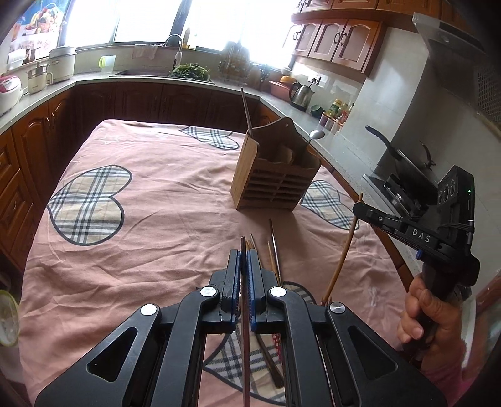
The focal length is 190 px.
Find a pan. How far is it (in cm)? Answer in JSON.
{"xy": [404, 163], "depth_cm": 55.4}
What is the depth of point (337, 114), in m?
1.20
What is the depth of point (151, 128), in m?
0.53
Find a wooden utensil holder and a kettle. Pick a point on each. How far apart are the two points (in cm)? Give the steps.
Wooden utensil holder: at (276, 184), depth ≈ 36.4 cm
Kettle: at (302, 94), depth ≈ 135.4 cm
Difference in the image plane ≈ 98.8 cm
Depth difference = 135.4 - 36.4 = 99.0 cm
Straight-line distance = √(difference in the image plane² + depth difference²) = √(98.8² + 99.0²) = 139.9 cm
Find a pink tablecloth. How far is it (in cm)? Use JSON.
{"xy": [162, 225], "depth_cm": 29.4}
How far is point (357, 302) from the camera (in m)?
0.28
